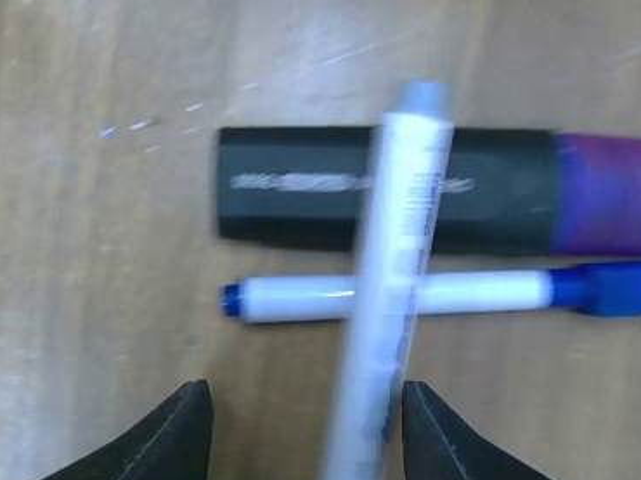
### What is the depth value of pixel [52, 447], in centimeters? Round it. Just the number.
15

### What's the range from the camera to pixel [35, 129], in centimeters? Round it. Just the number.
15

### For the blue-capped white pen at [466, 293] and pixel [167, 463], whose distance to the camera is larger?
blue-capped white pen at [466, 293]

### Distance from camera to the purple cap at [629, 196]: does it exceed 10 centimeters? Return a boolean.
True

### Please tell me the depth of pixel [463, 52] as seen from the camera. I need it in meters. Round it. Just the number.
0.16

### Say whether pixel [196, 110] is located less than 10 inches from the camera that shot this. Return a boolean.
True

